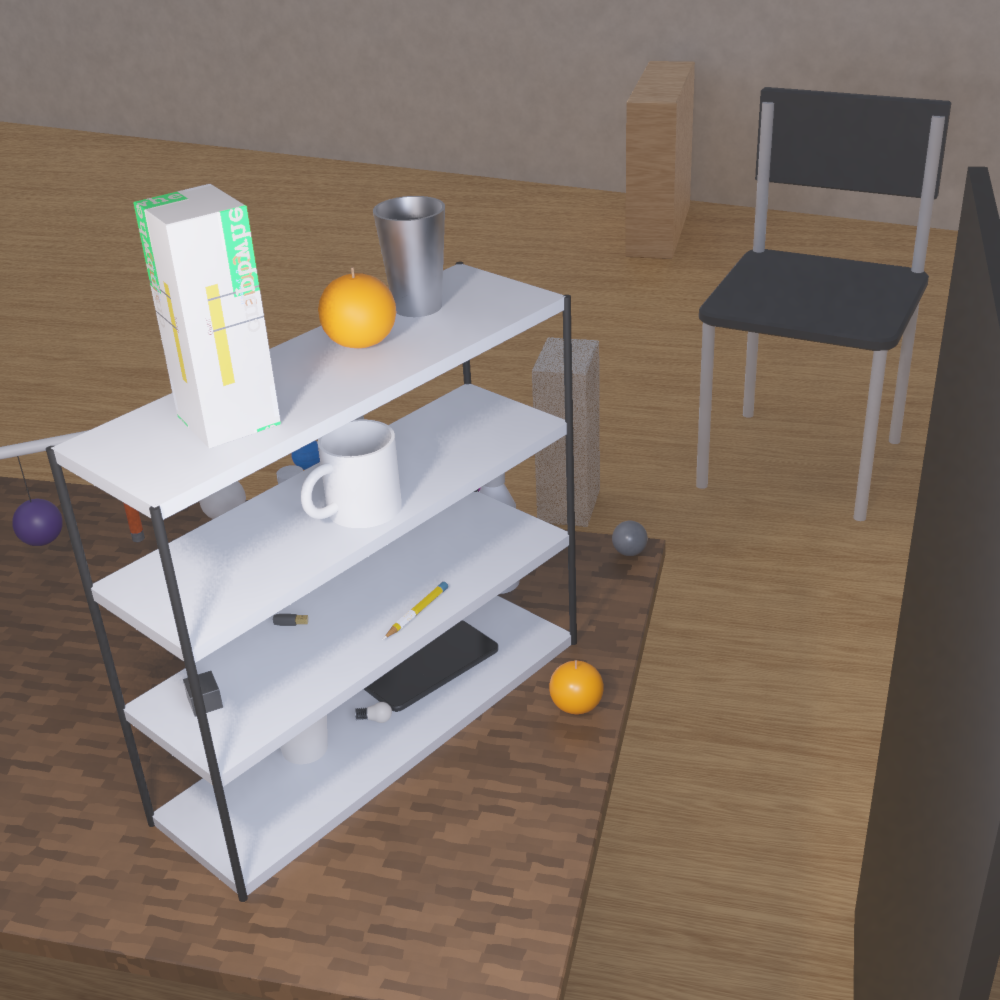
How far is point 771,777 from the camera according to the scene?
228.1cm

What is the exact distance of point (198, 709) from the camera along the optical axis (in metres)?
1.102

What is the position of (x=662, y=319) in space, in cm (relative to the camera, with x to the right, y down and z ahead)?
(49.7, -55.2, 392.2)

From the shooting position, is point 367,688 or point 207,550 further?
point 367,688

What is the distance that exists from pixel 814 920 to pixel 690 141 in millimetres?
3191

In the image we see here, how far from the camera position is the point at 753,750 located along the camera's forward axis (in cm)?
234.0

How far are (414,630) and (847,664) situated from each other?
4.749 ft

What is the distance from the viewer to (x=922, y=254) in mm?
2962

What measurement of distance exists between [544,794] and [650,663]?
125.1 centimetres

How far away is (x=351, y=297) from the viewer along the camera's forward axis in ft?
3.859

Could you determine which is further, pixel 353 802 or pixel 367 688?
pixel 367 688

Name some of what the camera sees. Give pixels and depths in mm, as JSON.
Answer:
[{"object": "box", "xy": [209, 312], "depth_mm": 1016}, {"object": "bulb", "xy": [375, 712], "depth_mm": 1406}]

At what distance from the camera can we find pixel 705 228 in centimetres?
454.7

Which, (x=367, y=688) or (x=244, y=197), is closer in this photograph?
(x=367, y=688)

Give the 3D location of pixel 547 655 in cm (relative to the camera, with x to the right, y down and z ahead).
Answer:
(5.6, 18.3, 150.7)

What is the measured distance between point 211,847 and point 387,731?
22.8 centimetres

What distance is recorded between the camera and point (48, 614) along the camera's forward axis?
163.9 cm

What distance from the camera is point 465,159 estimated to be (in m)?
5.136
